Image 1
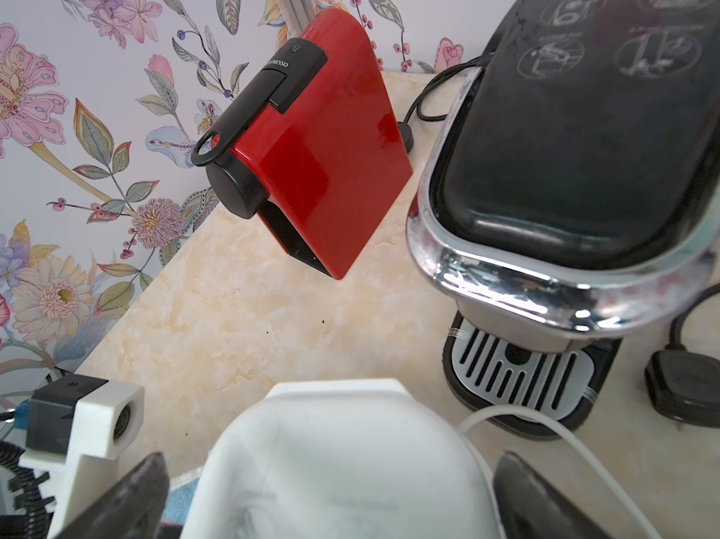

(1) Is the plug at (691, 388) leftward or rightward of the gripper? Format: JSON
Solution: {"value": "right"}
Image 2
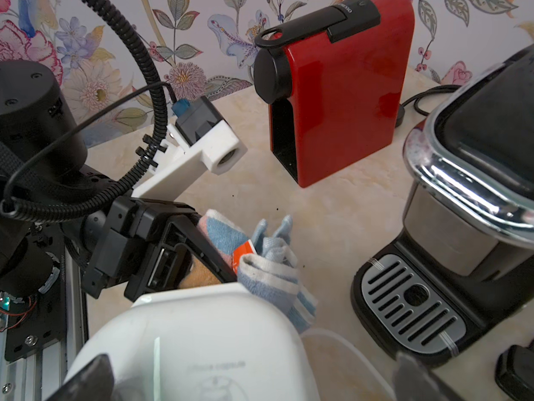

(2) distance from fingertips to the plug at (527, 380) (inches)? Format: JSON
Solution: {"value_in": 11.2}
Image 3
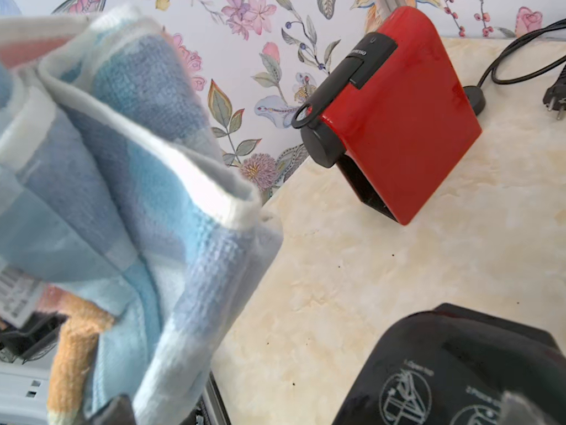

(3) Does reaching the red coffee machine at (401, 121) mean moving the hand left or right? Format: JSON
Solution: {"value": "right"}
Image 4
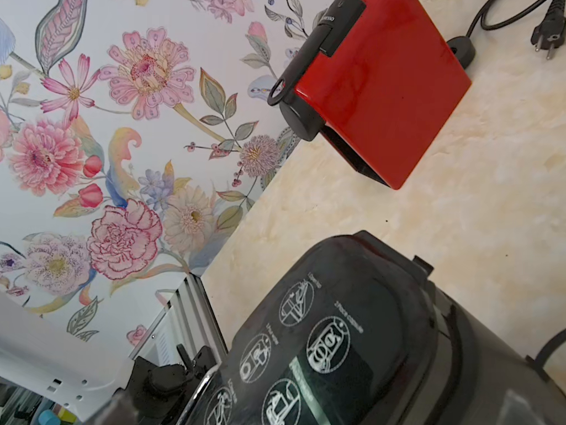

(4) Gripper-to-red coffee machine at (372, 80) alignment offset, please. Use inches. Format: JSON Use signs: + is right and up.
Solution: {"right_in": 2.5, "up_in": 0.7}
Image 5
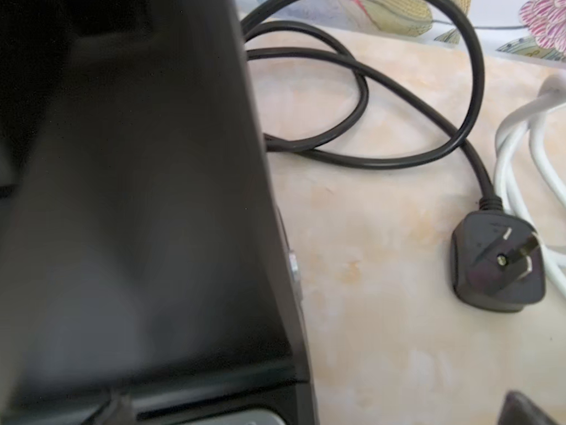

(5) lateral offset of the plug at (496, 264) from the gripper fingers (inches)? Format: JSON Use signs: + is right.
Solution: {"right_in": 3.4}
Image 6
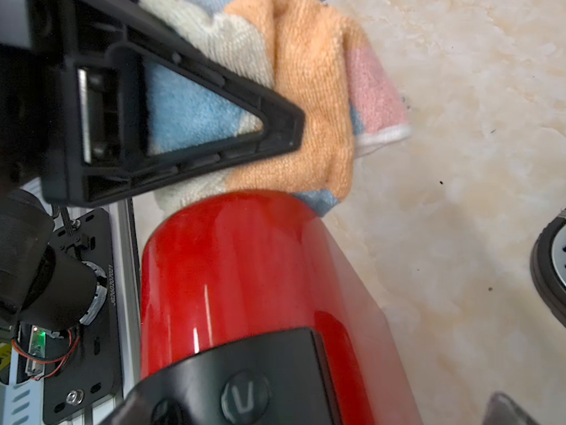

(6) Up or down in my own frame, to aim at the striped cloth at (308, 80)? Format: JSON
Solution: {"value": "up"}
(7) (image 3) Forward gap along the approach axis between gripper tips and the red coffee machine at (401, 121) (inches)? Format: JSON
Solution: {"value_in": 15.9}
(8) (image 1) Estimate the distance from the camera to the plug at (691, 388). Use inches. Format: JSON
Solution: {"value_in": 8.8}
